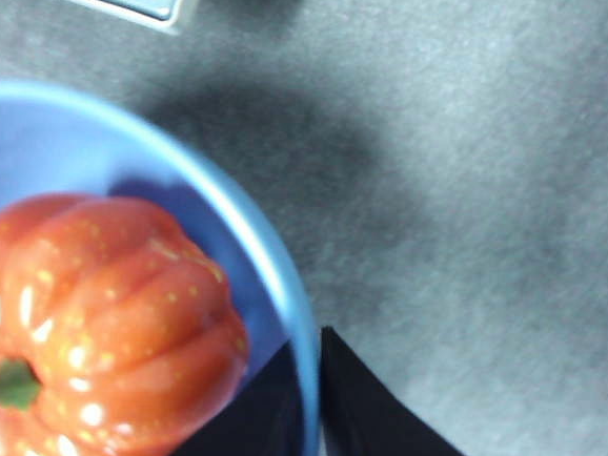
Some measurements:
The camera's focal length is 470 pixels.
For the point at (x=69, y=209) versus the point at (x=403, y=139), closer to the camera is the point at (x=69, y=209).
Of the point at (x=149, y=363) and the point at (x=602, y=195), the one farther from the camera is the point at (x=602, y=195).
